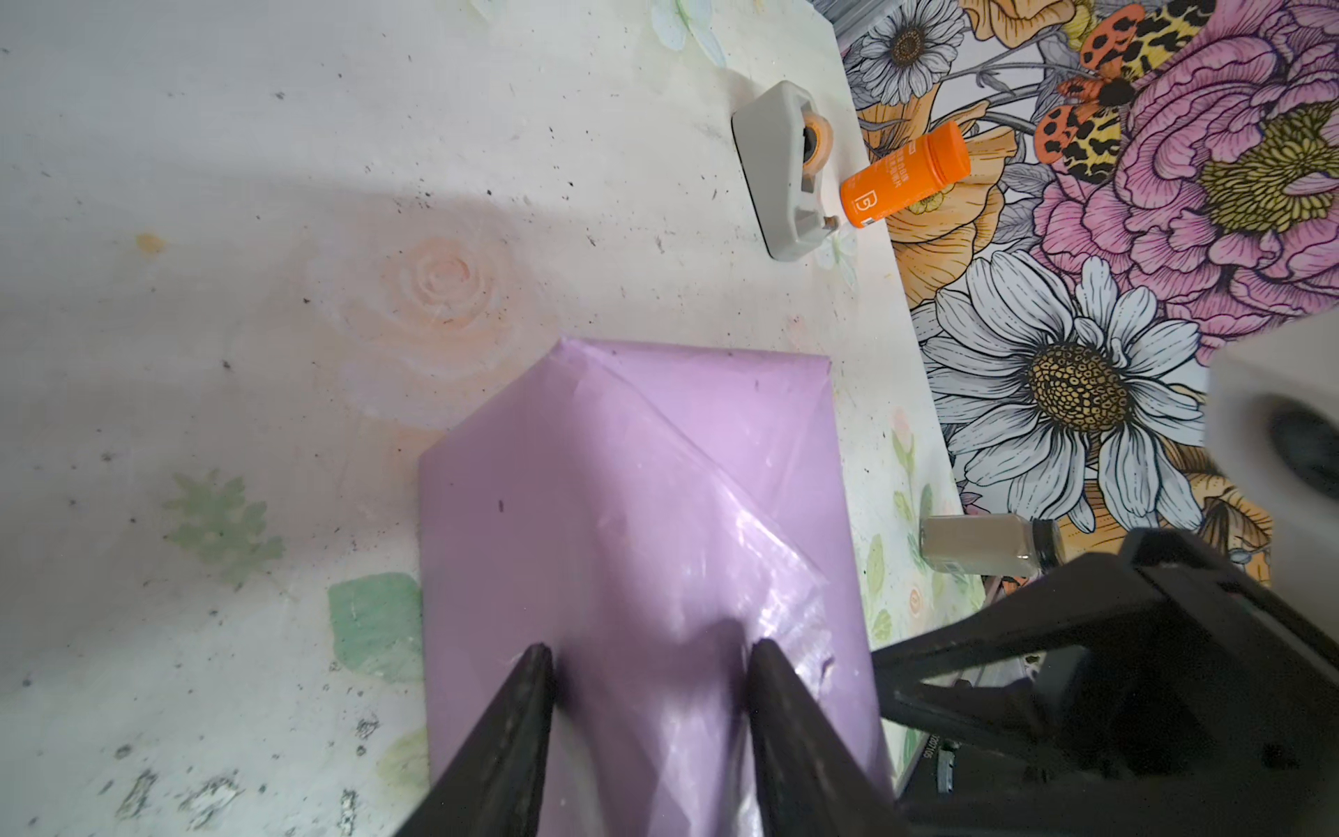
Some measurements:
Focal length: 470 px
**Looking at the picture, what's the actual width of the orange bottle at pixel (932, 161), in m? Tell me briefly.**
That'd be about 0.051 meters.

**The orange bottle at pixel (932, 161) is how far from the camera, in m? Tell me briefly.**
The depth is 0.446 meters.

